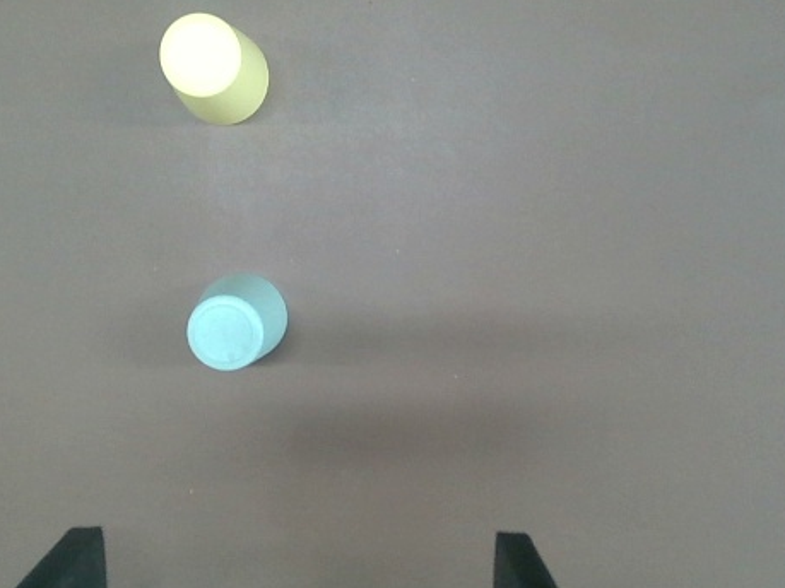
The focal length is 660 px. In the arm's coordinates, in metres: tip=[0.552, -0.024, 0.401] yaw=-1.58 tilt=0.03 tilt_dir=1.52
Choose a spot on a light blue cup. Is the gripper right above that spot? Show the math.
Light blue cup: pixel (236, 325)
Spot straight below the gripper: (346, 322)
Error right in the image ≈ -0.078 m
Error up in the image ≈ 0.009 m
Image right, in the arm's axes = (cos(yaw), sin(yaw)) = (cos(-1.58), sin(-1.58)) = (-0.009, -1.000)
Image up, in the arm's axes = (-sin(yaw), cos(yaw)) = (1.000, -0.009)
Move = error right × image right + error up × image up = -0.078 × (-0.009, -1.000) + 0.009 × (1.000, -0.009) = (0.010, 0.078) m
Target = tip + move = (0.552, -0.024) + (0.010, 0.078) = (0.562, 0.054) m
Distance to move = √(0.010² + 0.078²) = 0.079 m
Lined up (within 0.02 m)? 0.079 ≥ 0.02, so no
